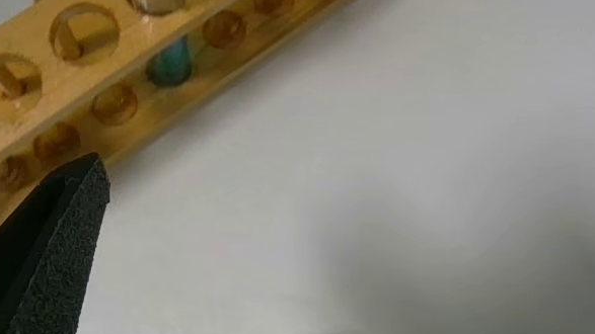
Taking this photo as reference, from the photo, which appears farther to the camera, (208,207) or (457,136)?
(457,136)

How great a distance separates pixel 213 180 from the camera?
0.977 feet

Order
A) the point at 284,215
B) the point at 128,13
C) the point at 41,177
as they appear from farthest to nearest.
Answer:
the point at 284,215
the point at 41,177
the point at 128,13

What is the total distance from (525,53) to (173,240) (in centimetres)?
19.7

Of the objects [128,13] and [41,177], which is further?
[41,177]

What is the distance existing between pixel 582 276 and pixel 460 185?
0.237 ft

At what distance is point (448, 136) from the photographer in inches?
12.40

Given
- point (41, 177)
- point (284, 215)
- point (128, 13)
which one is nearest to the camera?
point (128, 13)

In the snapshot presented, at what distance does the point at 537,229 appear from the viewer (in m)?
0.309

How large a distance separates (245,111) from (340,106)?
0.147 ft

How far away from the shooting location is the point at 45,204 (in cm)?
10.5

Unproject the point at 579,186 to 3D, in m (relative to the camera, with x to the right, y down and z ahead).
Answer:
(0.138, 0.010, 0.316)

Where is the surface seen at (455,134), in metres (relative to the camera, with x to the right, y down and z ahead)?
(0.077, -0.016, 0.316)

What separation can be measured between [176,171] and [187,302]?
5.9cm

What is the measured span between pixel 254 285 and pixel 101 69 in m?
0.121

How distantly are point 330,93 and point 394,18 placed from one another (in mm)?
52

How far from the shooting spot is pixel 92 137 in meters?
0.282

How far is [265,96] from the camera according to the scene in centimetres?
31.0

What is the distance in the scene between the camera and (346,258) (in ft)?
0.970

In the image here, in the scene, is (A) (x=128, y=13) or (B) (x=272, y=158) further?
(B) (x=272, y=158)

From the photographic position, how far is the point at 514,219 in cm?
30.9

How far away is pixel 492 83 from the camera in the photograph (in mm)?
324

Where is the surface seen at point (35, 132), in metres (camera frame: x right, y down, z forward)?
(-0.083, -0.011, 0.210)
